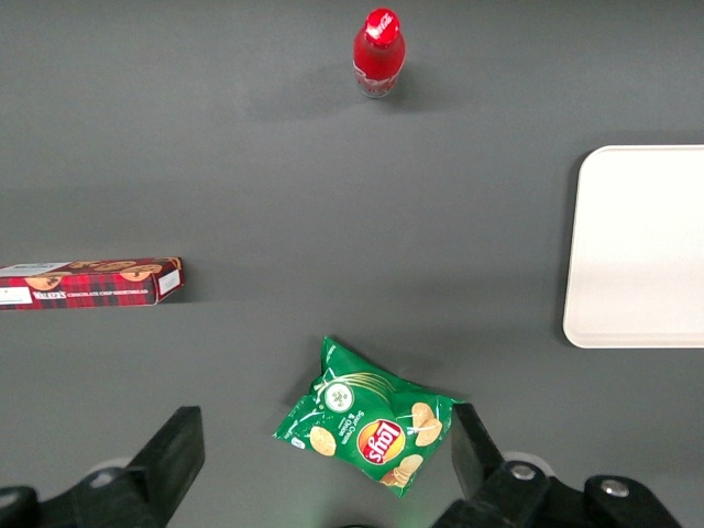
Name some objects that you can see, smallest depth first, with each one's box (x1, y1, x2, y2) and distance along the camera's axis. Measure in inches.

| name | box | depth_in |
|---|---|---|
| red bottle | [353, 8, 406, 98] | 13.4 |
| red cookie box | [0, 257, 184, 310] | 18.8 |
| green chip bag | [274, 337, 458, 497] | 22.0 |
| white tray | [563, 145, 704, 348] | 22.1 |

